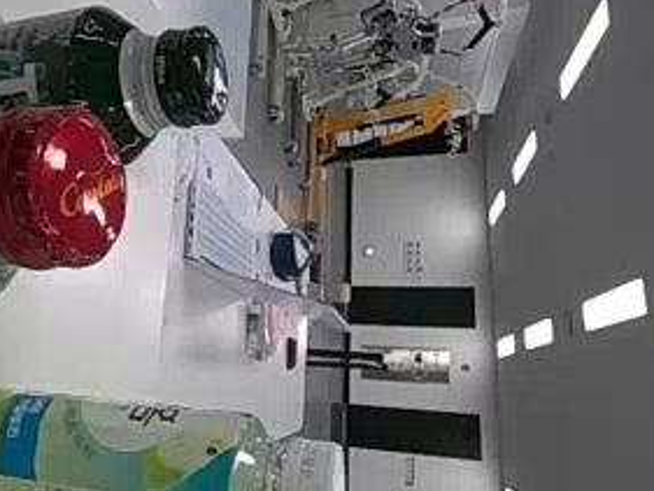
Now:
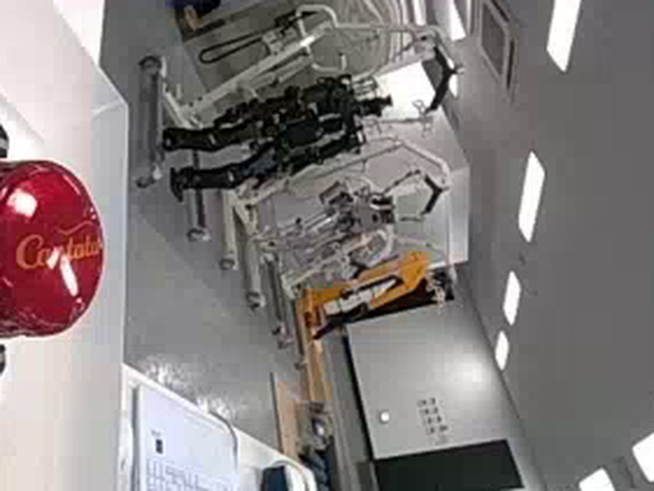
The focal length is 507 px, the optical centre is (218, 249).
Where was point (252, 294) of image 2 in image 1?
[273, 106]
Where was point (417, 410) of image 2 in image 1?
[401, 250]
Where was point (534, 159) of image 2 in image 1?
[604, 6]
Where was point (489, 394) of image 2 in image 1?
[472, 246]
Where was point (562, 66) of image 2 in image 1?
out of view
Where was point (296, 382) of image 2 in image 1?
[297, 201]
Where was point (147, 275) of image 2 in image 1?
hidden
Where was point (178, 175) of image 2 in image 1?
out of view
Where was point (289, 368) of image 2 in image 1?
[293, 187]
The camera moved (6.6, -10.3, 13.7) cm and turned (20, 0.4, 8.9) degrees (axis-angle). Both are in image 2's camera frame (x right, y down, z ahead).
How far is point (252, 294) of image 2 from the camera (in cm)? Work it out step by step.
Same point in image 1: (273, 106)
Lens distortion: small
Without the rotation = (273, 106) rotated by (-20, -0.4, -8.9) degrees = (259, 280)
Parallax in y = 280 − 294 = -14 px
Pixels from centre = 280 − 249 = 31 px
Depth = (focal length × move down − pixels from centre × move ahead) ÷ parallax = (507 × (-10.3) − 31 × 13.7) ÷ (-14) = (-5222.1 − 424.7) ÷ (-14) = -5646.8 ÷ (-14) = 403.3 cm
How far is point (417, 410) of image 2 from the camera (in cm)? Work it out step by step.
Same point in image 1: (401, 250)
Lens distortion: small
Without the rotation = (401, 250) rotated by (-20, -0.4, -8.9) degrees = (419, 403)
Parallax in y = 403 − 410 = -7 px, too small to triangulate
Estimated depth ≈ 695.2 cm
